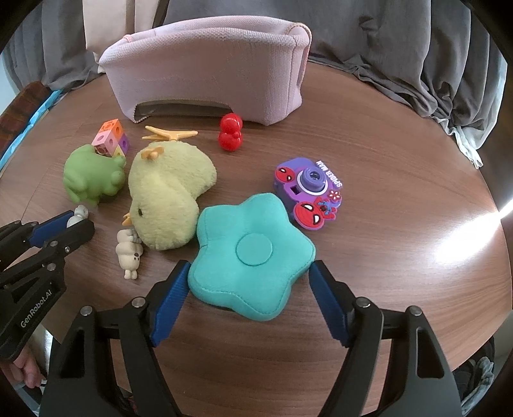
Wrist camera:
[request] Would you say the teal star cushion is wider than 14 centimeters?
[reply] No.
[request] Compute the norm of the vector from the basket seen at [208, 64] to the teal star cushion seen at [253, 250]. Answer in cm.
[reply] Looks like 15.9 centimeters.
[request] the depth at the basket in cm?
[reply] Looks like 13.8 centimeters.
